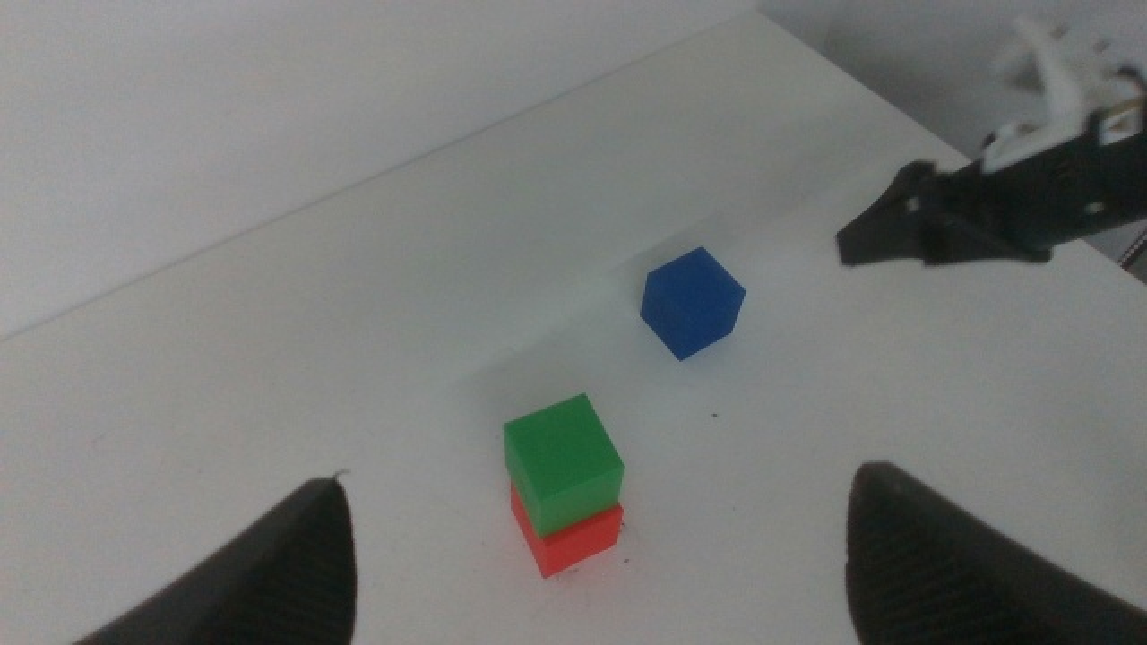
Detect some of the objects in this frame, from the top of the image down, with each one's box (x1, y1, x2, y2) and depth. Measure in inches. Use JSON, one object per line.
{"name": "blue cube", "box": [642, 247, 746, 360], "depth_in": 21.8}
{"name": "green cube", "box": [504, 394, 624, 536], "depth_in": 16.4}
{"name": "red cube", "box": [511, 484, 624, 579], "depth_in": 18.2}

